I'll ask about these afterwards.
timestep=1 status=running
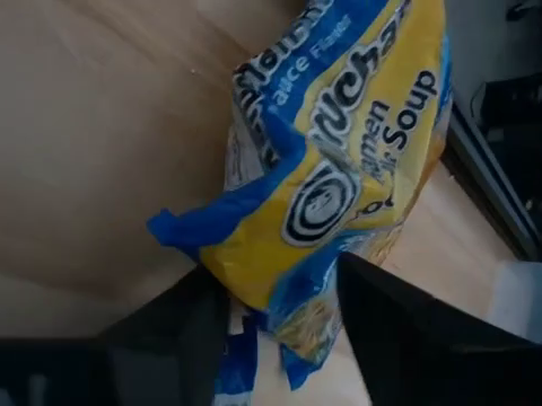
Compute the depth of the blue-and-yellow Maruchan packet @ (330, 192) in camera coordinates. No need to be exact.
8 centimeters.
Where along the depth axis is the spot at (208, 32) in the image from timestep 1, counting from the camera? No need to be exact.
Estimated at 11 centimeters.
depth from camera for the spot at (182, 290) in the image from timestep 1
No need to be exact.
8 centimeters, roughly.
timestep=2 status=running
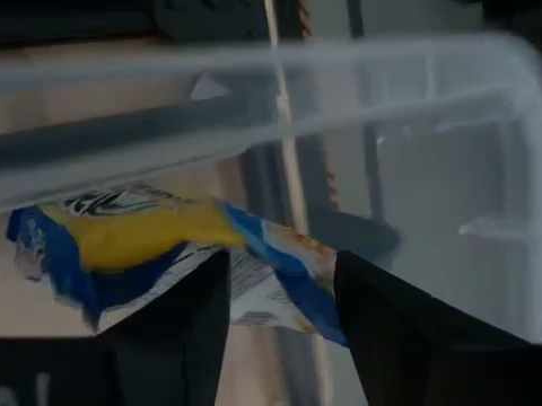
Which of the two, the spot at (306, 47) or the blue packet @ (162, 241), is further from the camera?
The spot at (306, 47) is the more distant one.
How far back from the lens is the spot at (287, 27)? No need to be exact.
Roughly 21 centimeters from the viewpoint.
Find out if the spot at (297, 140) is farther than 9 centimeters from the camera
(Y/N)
Y
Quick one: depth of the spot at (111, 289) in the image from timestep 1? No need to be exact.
It's about 10 centimeters away.
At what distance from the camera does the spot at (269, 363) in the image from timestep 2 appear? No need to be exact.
It's roughly 24 centimeters from the lens.
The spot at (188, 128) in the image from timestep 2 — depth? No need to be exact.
That's 19 centimeters.
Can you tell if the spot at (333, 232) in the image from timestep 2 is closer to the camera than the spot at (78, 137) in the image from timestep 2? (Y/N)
N
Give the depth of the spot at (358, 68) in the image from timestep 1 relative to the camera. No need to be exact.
Around 10 centimeters.
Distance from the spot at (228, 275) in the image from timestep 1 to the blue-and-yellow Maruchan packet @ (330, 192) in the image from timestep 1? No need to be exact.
Roughly 3 centimeters.
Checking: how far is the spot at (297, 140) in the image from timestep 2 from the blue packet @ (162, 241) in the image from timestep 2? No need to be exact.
My estimate is 15 centimeters.
